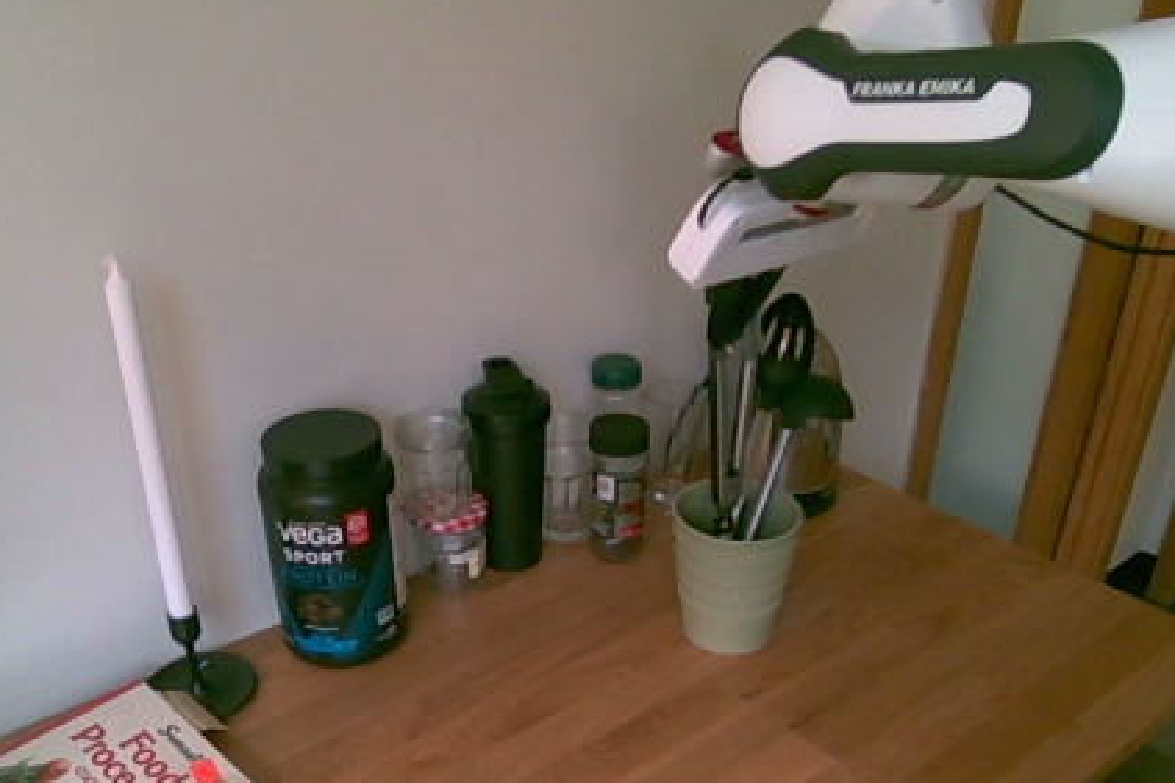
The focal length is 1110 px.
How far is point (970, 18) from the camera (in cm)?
68.0
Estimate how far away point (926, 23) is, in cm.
68.9
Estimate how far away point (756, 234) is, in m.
0.83
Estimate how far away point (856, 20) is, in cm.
71.4
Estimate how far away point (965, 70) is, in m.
0.55
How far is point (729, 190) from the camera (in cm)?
78.3
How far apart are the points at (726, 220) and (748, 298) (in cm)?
13.1
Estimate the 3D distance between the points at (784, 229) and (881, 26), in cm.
16.9
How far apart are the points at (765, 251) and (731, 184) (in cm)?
8.4
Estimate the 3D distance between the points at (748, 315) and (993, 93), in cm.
39.9
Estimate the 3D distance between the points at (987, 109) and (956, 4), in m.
0.19
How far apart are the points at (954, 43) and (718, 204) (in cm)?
18.0
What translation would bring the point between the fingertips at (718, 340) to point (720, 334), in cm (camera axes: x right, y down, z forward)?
-0.1, -0.2, -1.9
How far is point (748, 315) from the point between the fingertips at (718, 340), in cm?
3.9
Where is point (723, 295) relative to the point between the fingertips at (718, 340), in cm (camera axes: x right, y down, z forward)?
-0.3, -3.0, -4.4
